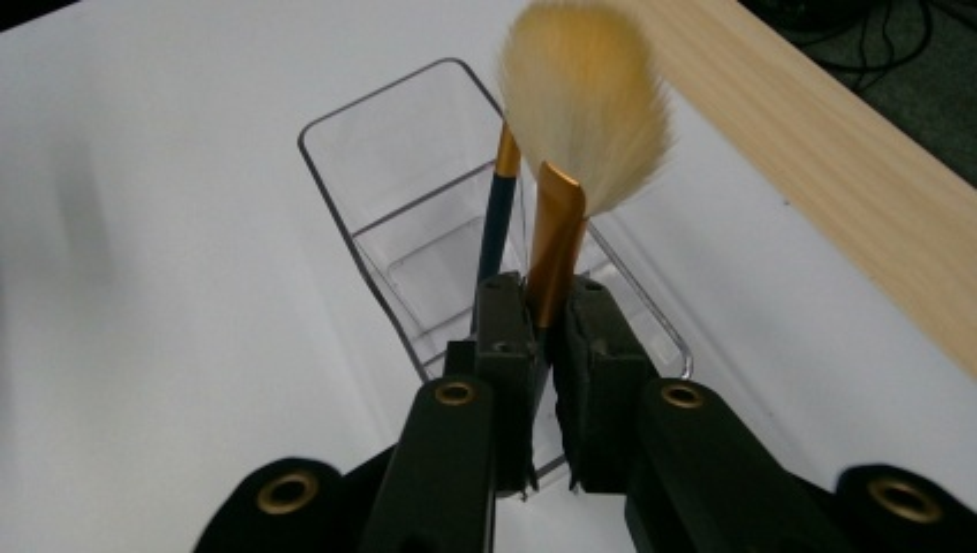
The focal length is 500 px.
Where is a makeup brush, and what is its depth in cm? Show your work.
Location: (579, 81)
Edges: (531, 166), (661, 151)
Size in the image = sqrt((661 - 531)^2 + (166 - 151)^2) = 131 px
Actual size ≈ 2.0 cm
Distance = focal length * actual size / size in the image = 500 * 2.0 / 131 = 7.6 cm
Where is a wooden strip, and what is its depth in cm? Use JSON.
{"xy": [881, 197], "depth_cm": 27.8}
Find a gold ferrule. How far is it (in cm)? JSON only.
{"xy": [561, 201], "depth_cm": 7.9}
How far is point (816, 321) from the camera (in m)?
0.226
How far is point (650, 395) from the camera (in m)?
0.070
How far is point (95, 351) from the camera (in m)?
0.255
